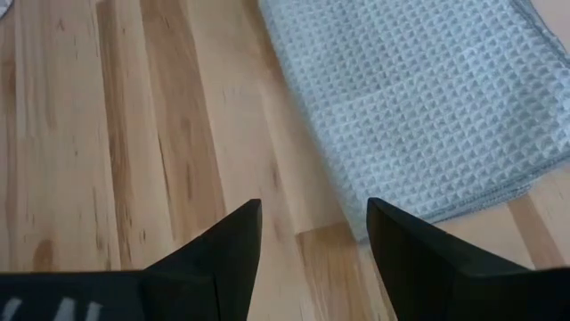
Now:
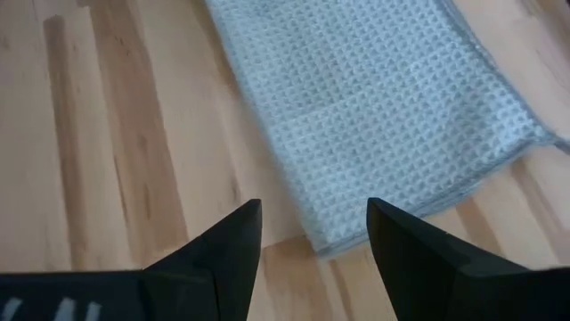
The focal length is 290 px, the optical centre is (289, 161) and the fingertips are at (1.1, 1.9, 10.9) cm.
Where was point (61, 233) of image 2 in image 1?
[109, 208]
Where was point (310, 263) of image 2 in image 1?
[350, 251]
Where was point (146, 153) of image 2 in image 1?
[189, 134]
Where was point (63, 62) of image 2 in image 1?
[113, 44]
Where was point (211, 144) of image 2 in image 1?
[253, 127]
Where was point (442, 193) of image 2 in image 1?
[494, 188]
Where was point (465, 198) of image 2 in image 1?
[520, 194]
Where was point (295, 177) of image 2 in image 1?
[338, 164]
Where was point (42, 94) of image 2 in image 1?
[93, 73]
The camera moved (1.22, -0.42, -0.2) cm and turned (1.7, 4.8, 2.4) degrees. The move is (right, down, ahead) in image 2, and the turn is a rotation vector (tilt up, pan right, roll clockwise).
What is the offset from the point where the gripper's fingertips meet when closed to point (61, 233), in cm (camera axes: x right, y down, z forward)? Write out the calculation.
Match in image 1: (109, 208)
Lens distortion: small, but there's too little parallax to triangulate reliably
Estimated depth ≈ 20.8 cm
Right of the camera ≈ -16.6 cm
Down from the camera ≈ 5.2 cm
Offset = (right, down, depth) − fingertips = (-16.6, 5.2, 20.8) − (1.1, 1.9, 10.9) = (-17.7, 3.3, 9.9) cm
Would closing now pinch that exact spot? no
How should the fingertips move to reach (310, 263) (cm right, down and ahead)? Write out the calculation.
Match in image 1: (350, 251)
Lens distortion: small
Without the rotation = (350, 251) rotated by (-1.7, -4.8, -2.4) degrees = (329, 257)
Disparity in x = 329 − 310 = 19 px
Pixels from centre = 329 − 289 = 40 px
Depth = (focal length × move right − pixels from centre × move ahead) / disparity = (290 × 1.22 − 40 × (-0.2)) / 19 = (353.8 − (-8)) / 19 = 361.8 / 19 = 19.0 cm
Right of the camera = (x − centre x) × depth / focal length = (310 − 289) × 19.0 / 290 = 1.4 cm
Down from the camera = (y − centre y) × depth / focal length = (263 − 161) × 19.0 / 290 = 6.7 cm
Offset = (right, down, depth) − fingertips = (1.4, 6.7, 19.0) − (1.1, 1.9, 10.9) = (0.3, 4.8, 8.1) cm
Would closing now pinch that exact spot? no
